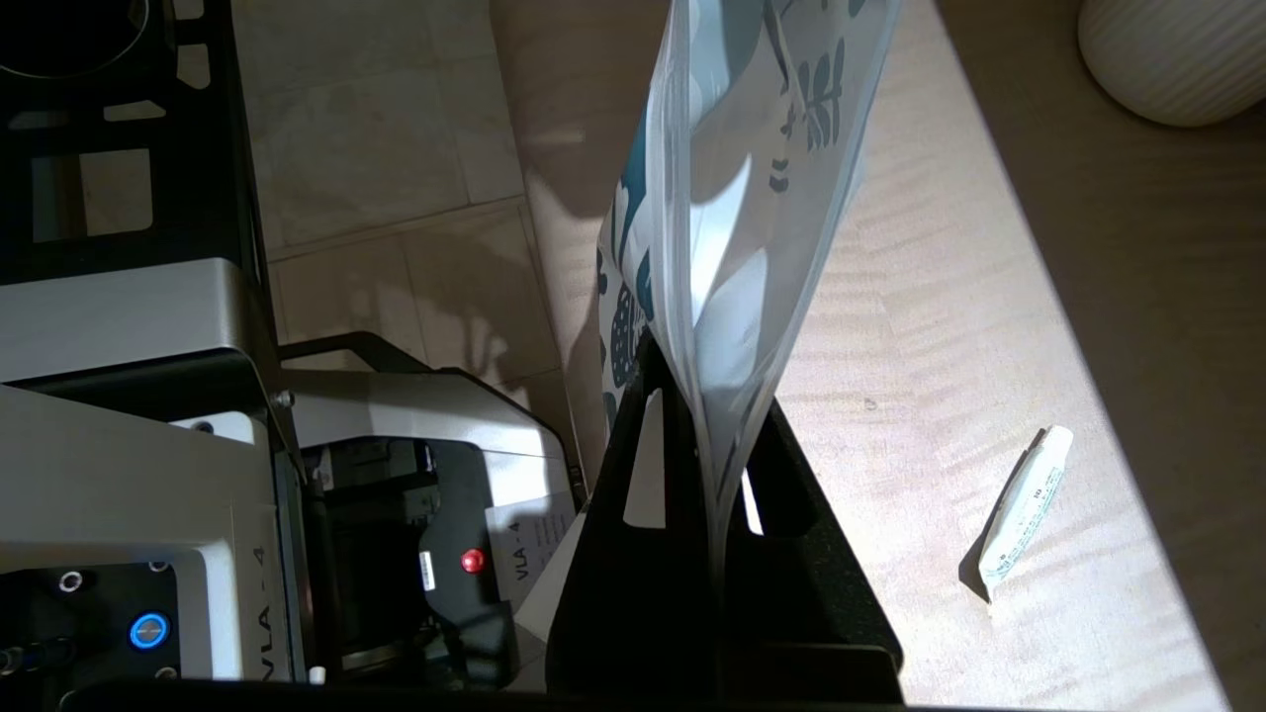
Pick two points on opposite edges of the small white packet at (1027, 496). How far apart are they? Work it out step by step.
True span ≈ 7.0 cm
Edges: (985, 587), (1060, 428)
Apparent span = √((1060 - 985)² + (587 - 428)²) = 176 px
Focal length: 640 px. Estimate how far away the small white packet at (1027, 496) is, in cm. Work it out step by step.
Distance from the camera = focal length × true span / apparent span = 640 × 7.0 / 176 = 25.5 cm
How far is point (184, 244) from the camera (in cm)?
34.1
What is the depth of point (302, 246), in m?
1.073
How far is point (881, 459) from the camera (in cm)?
24.5
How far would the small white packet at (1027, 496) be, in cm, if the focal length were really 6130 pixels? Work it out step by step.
Distance from the camera = focal length × true span / apparent span = 6130 × 7.0 / 176 = 243.8 cm
